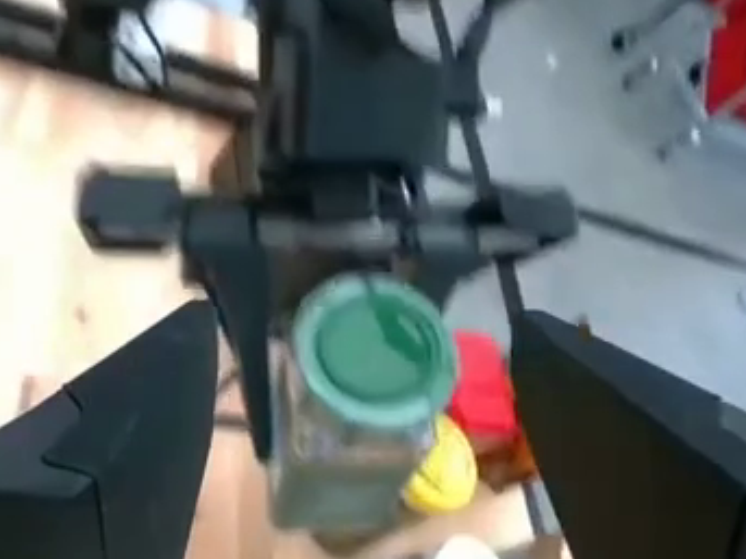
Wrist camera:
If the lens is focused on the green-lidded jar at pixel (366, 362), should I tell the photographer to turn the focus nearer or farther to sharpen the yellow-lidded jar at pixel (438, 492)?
farther
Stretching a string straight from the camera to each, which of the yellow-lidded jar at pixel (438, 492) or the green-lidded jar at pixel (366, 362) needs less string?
the green-lidded jar
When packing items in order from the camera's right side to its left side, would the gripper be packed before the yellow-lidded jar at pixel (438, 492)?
no
